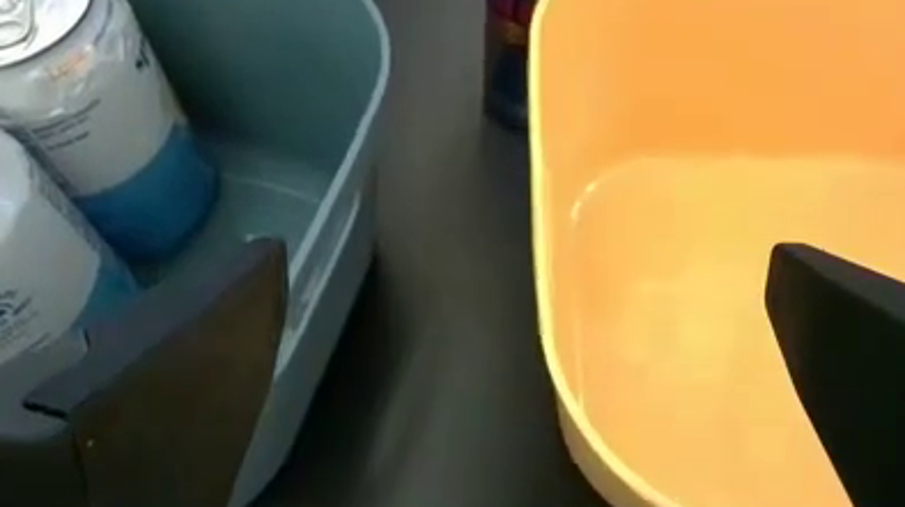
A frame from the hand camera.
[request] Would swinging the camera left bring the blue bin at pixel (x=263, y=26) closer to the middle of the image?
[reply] yes
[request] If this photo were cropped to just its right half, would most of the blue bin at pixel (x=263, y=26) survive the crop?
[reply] no
